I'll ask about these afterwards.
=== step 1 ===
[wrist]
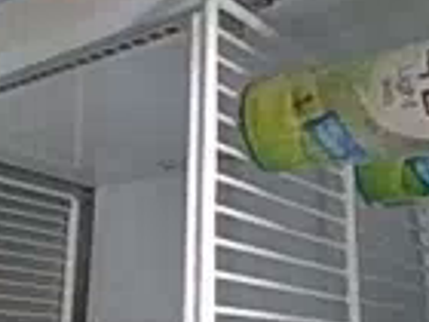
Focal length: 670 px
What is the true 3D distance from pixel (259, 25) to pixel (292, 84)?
roughly 6.0 centimeters

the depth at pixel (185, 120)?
roughly 61.1 centimeters

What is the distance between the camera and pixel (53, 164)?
roughly 78.2 centimeters

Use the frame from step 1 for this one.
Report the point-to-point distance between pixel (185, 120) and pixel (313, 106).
roughly 27.2 centimeters

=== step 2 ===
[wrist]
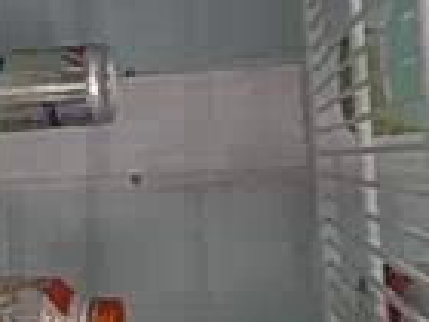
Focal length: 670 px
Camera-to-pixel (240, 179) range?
roughly 56.0 centimeters

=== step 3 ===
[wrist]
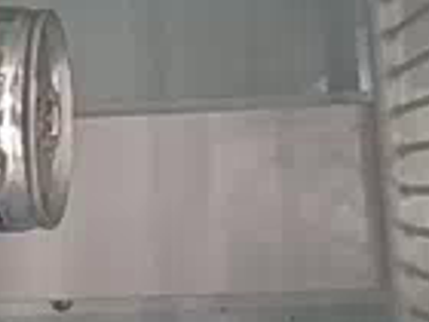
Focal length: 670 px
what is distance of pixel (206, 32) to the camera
roughly 31.9 centimeters

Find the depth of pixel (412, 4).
roughly 29.7 centimeters

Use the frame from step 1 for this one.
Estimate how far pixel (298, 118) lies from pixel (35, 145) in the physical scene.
roughly 42.0 centimeters

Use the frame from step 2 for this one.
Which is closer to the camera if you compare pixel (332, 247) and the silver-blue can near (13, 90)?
the silver-blue can near (13, 90)

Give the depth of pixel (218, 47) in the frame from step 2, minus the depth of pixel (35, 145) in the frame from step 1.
-13.6 centimeters

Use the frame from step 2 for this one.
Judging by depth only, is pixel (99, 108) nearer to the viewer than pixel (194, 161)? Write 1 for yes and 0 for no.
1

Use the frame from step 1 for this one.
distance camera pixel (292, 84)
roughly 36.4 centimeters

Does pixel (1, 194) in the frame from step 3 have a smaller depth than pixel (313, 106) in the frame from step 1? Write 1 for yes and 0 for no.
1

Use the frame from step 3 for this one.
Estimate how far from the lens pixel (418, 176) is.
roughly 29.1 centimeters

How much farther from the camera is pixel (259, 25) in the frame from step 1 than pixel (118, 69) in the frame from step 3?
8.9 centimeters

